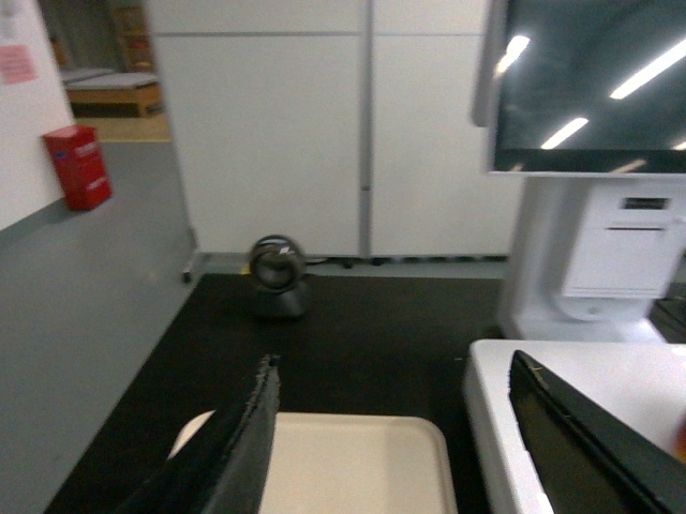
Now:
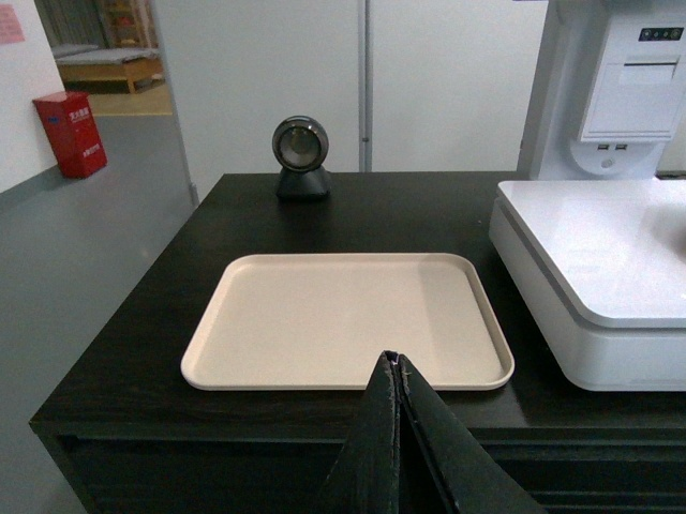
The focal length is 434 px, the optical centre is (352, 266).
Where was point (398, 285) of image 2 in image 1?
[361, 459]
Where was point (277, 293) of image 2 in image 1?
hidden
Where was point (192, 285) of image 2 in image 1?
[148, 446]
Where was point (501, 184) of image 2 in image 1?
[475, 344]
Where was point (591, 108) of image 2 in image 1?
[573, 268]
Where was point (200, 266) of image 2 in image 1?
[161, 415]
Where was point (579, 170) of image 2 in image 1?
[563, 314]
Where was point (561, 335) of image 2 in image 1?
out of view
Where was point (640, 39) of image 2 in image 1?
[623, 207]
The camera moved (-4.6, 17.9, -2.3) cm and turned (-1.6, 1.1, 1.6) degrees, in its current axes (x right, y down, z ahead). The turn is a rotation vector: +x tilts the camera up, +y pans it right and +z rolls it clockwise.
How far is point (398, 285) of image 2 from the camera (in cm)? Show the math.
In image 1: (361, 459)
Lens distortion: small
With the camera's turn undone = (361, 459) rotated by (1.6, -1.1, -1.6) degrees = (358, 444)
Shift in y = 444 - 285 = 159 px
Pixels from centre = 444 - 266 = 178 px
Depth = (focal length * move down - pixels from centre * move ahead) / shift = (434 * 17.9 - 178 * (-2.3)) / 159 = (7768.6 - (-409.4)) / 159 = 8178 / 159 = 51.4 cm
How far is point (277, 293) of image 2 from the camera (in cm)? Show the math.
In image 1: hidden, so can't triangulate
Depth ≈ 50.3 cm
